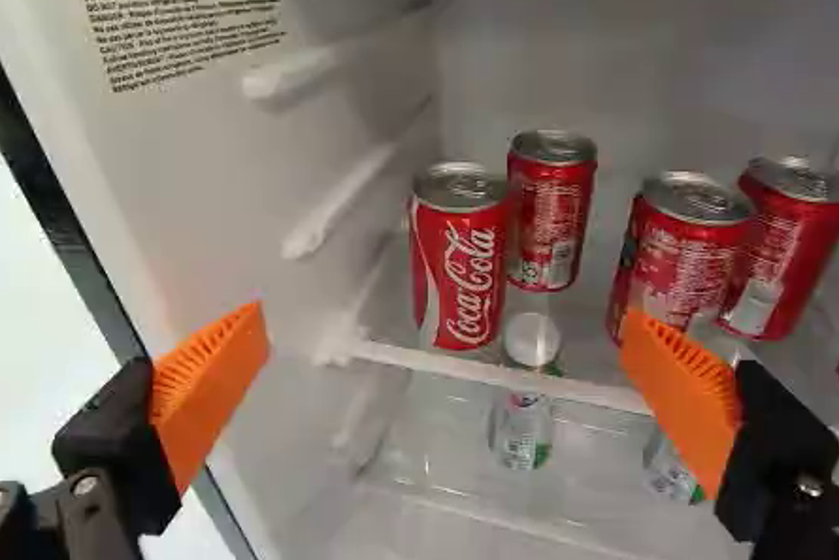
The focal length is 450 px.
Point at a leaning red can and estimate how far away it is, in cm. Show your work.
Location: (789, 246)
Edge pixels: (746, 337), (808, 163)
Apparent size = sqrt((808 - 746)**2 + (337 - 163)**2) = 185 px
Real size ~ 10.9 cm
Depth = focal length * real size / apparent size = 450 * 10.9 / 185 = 26.5 cm
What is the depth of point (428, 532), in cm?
50.3
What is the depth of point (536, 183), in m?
0.278
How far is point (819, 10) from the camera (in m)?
0.350
